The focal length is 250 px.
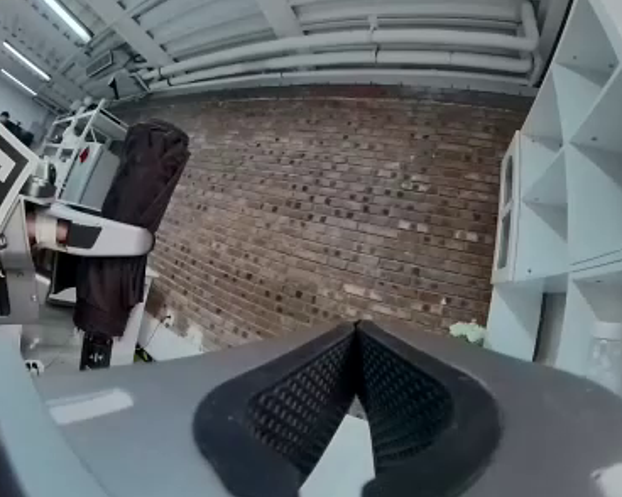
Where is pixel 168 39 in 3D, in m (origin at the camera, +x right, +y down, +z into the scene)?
(-1.671, -2.119, 2.096)

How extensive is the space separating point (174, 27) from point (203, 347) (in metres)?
2.862

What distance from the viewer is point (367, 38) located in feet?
3.771

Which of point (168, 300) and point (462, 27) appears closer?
point (462, 27)

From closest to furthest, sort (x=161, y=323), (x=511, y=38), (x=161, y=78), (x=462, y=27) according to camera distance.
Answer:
(x=511, y=38) < (x=462, y=27) < (x=161, y=323) < (x=161, y=78)

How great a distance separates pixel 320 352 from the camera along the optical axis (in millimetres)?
92

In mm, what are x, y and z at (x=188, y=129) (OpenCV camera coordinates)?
(-1240, -1104, 2277)

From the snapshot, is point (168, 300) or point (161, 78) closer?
point (168, 300)

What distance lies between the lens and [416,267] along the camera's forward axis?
1.262 meters

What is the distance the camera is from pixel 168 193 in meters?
0.250

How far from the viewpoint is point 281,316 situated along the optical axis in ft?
4.993

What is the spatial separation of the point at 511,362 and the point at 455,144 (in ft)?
5.147

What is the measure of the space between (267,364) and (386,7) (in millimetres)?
2019

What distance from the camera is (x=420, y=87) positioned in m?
1.417

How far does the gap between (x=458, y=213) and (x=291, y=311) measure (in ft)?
3.560

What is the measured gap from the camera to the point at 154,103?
9.018 feet

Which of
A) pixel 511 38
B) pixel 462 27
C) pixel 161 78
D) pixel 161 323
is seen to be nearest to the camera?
pixel 511 38

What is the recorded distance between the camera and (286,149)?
1.734m

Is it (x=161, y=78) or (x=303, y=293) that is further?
(x=161, y=78)

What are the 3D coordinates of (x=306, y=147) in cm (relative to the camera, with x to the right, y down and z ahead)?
(-4.4, -68.2, 166.8)

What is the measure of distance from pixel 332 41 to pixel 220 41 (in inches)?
55.74

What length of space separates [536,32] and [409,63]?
2.584 ft

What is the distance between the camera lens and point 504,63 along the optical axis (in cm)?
93.4
